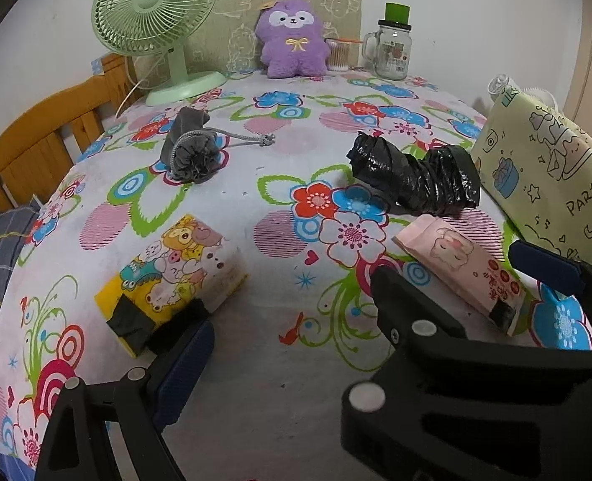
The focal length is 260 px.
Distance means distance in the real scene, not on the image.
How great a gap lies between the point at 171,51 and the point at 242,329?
1.714ft

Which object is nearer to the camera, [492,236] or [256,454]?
[256,454]

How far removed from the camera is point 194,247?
12.0 cm

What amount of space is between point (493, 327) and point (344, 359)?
8.9cm

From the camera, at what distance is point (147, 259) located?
116 millimetres

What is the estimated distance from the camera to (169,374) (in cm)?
7.0

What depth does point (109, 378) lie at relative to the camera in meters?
0.096

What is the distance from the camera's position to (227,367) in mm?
106

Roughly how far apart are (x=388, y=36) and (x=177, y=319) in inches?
23.40

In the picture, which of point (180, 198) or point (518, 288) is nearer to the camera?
point (518, 288)

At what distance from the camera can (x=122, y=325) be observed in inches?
3.68

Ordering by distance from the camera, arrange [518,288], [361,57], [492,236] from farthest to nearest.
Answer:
[361,57] > [492,236] > [518,288]

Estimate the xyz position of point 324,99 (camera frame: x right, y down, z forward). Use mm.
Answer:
(39, -201, 327)

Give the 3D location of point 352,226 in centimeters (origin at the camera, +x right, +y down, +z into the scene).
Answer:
(3.6, -0.9, 16.0)

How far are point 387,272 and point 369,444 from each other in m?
0.069

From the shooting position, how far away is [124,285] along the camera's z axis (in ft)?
0.349

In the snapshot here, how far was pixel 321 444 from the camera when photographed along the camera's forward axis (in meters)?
0.082
